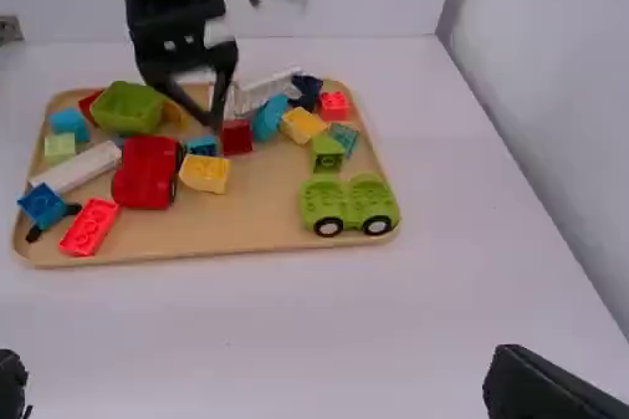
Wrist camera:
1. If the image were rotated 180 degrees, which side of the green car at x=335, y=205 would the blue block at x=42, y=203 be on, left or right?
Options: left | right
right
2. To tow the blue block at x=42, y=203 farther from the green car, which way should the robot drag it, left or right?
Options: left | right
left
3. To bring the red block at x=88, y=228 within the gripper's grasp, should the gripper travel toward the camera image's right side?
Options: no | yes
no
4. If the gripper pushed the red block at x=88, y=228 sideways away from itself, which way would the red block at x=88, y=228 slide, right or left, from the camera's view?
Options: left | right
left
